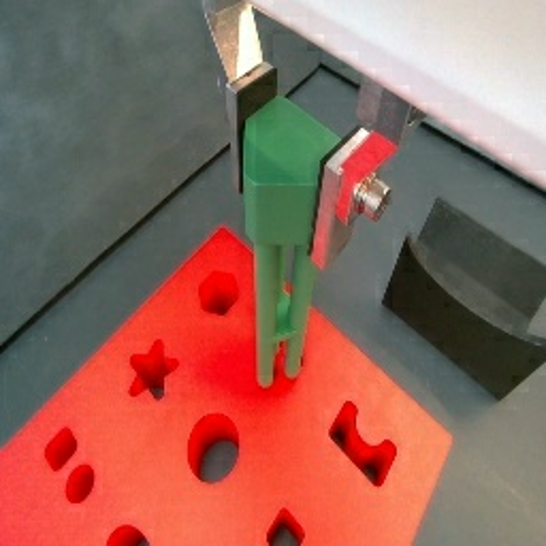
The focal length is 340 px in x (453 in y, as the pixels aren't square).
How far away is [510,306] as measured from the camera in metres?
0.323

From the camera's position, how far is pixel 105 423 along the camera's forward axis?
23.0 cm

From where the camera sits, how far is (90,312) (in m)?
0.330

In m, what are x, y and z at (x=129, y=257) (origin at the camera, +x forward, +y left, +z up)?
(0.362, 0.149, 0.015)

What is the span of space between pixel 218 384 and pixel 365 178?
6.66 inches

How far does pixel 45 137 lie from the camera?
1.049ft

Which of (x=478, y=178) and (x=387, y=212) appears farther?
(x=478, y=178)

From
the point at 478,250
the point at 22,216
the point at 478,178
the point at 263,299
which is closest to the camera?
the point at 263,299

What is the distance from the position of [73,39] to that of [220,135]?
0.581 ft

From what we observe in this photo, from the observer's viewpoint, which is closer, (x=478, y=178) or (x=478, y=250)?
(x=478, y=250)

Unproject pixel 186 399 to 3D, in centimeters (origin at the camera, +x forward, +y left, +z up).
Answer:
(23.7, 5.7, -6.7)

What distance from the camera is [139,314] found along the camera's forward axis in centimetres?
26.9

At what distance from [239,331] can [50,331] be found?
0.197 meters

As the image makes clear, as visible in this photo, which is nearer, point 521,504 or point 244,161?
point 244,161

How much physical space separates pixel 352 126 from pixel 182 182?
9.46 inches

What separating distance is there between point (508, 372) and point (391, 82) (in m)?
0.270

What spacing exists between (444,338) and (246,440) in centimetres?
19.1

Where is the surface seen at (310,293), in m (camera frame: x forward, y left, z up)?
(0.187, -0.024, -0.007)

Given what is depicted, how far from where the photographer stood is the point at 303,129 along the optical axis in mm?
139

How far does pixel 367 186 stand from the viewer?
0.375 ft

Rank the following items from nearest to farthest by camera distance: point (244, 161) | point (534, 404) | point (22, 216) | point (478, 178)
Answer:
point (244, 161), point (534, 404), point (22, 216), point (478, 178)

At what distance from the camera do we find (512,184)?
410 millimetres

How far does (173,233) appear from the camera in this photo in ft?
1.236
